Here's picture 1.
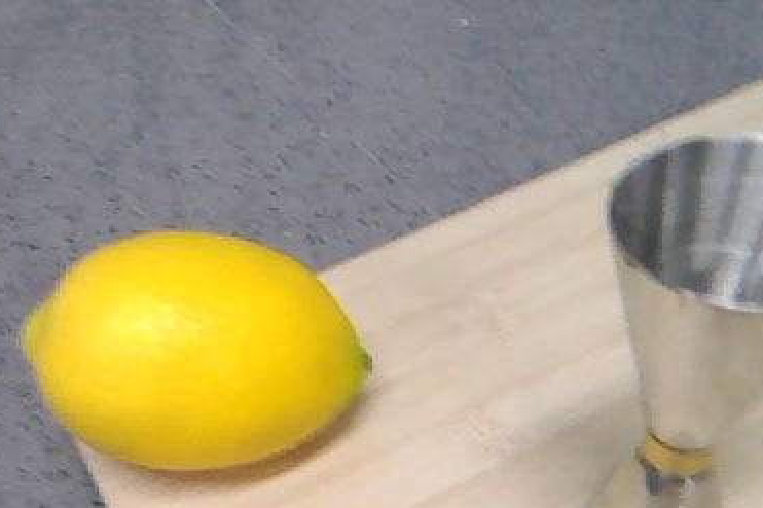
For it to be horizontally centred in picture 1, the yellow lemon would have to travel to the right.
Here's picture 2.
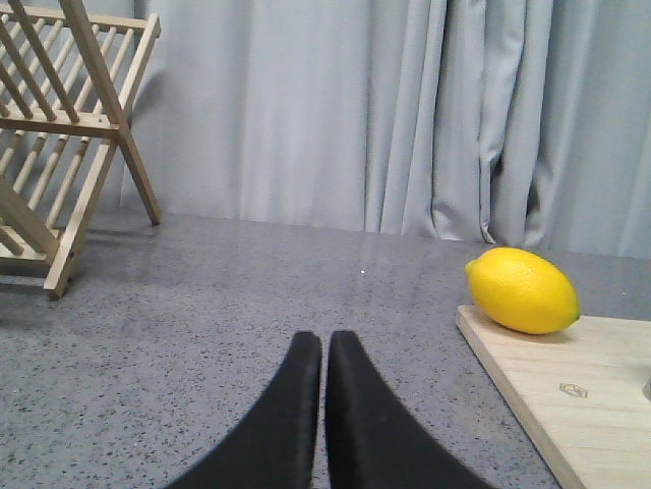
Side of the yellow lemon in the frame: right.
